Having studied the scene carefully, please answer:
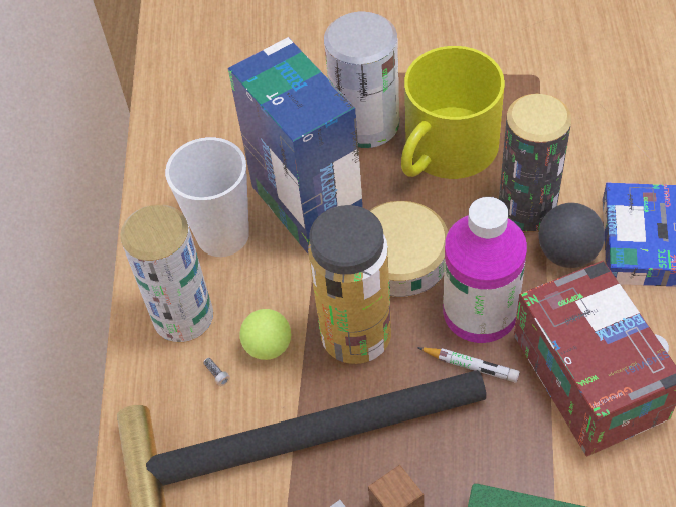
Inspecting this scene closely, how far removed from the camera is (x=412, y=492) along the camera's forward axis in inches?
32.54

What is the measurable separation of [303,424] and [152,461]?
0.121 meters

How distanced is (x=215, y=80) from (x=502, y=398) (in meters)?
0.453

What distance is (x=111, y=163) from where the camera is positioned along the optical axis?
2.022 metres

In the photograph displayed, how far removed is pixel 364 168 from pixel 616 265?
25.7 centimetres

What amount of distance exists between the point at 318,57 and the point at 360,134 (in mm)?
137

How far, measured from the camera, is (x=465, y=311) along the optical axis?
89.6cm

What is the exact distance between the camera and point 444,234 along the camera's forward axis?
95.4 cm

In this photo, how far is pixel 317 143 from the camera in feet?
2.888

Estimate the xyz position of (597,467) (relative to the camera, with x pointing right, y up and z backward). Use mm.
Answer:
(204, -169, -860)

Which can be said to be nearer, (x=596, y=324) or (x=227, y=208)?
(x=596, y=324)

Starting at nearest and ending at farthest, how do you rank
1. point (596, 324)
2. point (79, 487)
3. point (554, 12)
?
point (596, 324)
point (554, 12)
point (79, 487)

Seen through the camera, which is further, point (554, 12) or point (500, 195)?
point (554, 12)

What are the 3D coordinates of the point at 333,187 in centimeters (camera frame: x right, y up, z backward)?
(-0.4, 5.6, -93.7)

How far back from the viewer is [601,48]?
1117 mm

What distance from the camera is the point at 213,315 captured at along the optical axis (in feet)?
3.162

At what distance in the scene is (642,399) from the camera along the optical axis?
2.681ft
